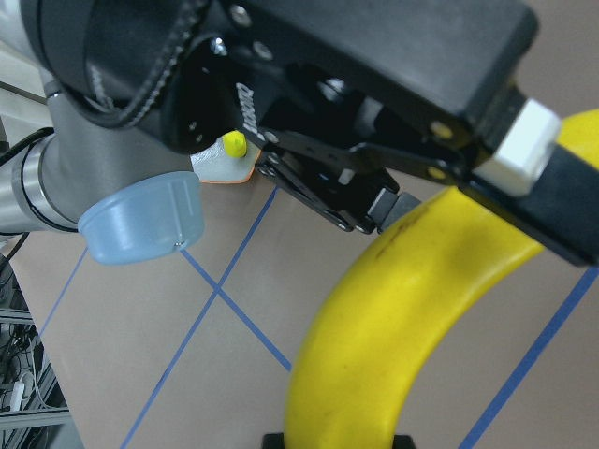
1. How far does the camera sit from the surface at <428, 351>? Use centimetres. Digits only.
12.6
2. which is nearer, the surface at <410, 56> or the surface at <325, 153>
surface at <410, 56>
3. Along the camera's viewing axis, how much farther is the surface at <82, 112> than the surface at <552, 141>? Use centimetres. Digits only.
6.2
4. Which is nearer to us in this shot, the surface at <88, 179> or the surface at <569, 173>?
surface at <569, 173>
